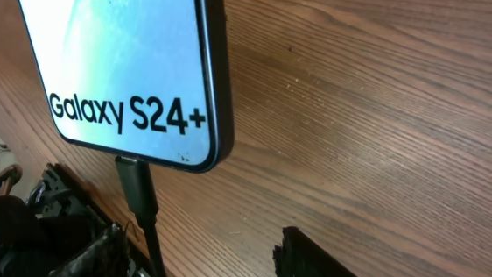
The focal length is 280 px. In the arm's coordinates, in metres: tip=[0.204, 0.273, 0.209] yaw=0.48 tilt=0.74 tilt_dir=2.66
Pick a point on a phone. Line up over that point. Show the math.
Phone: pixel (129, 44)
Going straight down, the gripper lands at: (309, 200)
Offset right in the picture ≈ 0.000 m
Offset up in the picture ≈ 0.052 m
Picture right, in the arm's axes = (cos(yaw), sin(yaw)) = (cos(0.48), sin(0.48)) = (0.887, 0.462)
Picture up, in the arm's axes = (-sin(yaw), cos(yaw)) = (-0.462, 0.887)
Move = offset right × picture right + offset up × picture up = 0.000 × (0.887, 0.462) + 0.052 × (-0.462, 0.887) = (-0.024, 0.046) m
Target = tip + move = (0.204, 0.273) + (-0.024, 0.046) = (0.180, 0.319) m
Length of the move = √((-0.024)² + 0.046²) = 0.052 m
Already lined up (within 0.02 m)? 0.052 ≥ 0.02, so no
